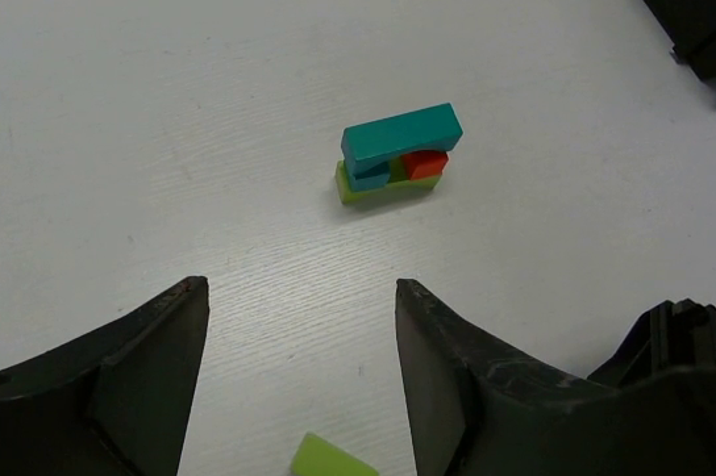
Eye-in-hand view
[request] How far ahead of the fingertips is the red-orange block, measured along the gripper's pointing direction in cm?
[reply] 18.1 cm
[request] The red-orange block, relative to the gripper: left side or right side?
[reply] Right
